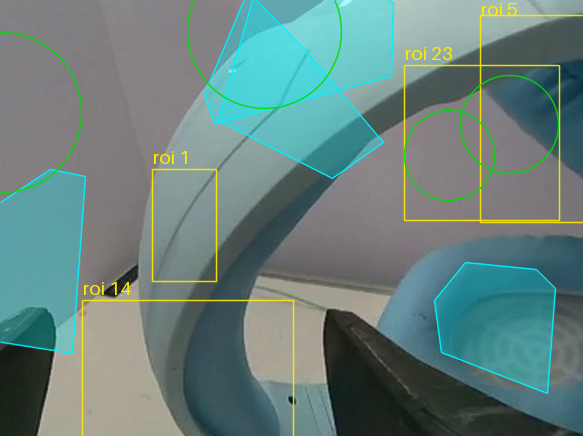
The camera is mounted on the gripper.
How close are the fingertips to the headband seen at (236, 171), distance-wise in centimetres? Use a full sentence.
The distance from the fingertips to the headband seen at (236, 171) is 4.0 cm.

